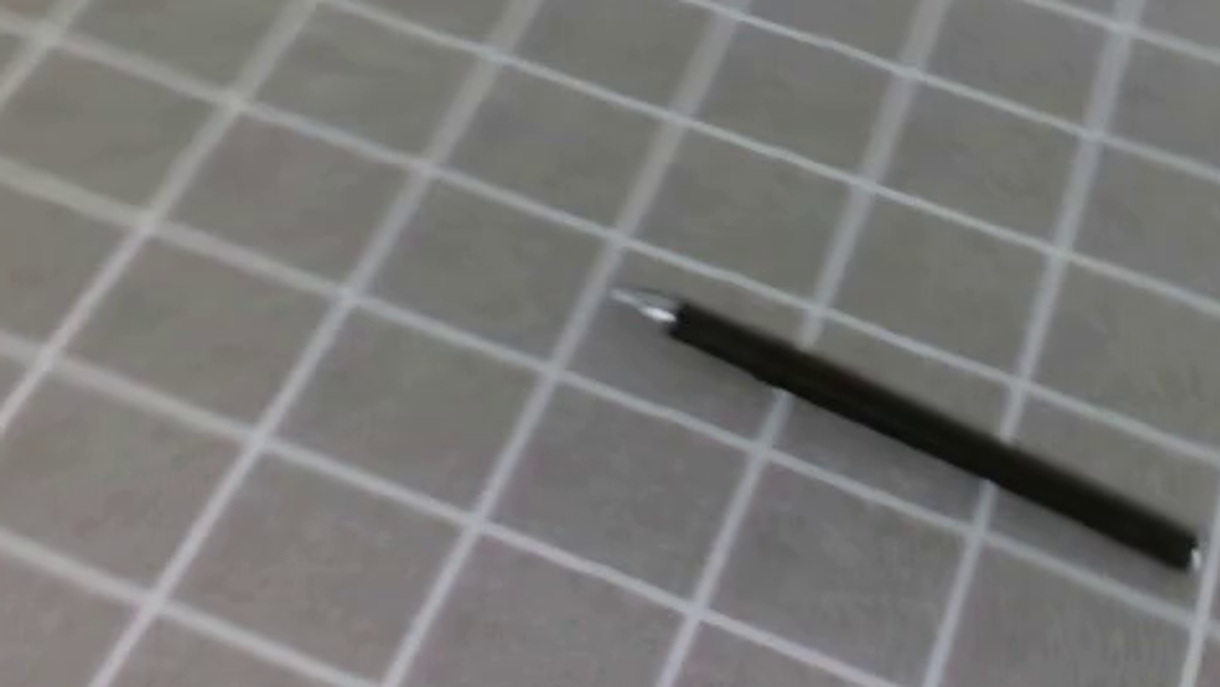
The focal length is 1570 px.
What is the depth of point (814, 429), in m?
0.396
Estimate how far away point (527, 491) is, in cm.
37.6
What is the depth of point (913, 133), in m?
0.456
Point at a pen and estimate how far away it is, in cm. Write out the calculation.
Pixel: (920, 431)
Edges: (618, 290), (1201, 555)
Size in pixels = sqrt((1201 - 618)^2 + (555 - 290)^2) = 640 px
Real size ≈ 16.0 cm
Depth = focal length * real size / size in pixels = 1570 * 16.0 / 640 = 39.2 cm
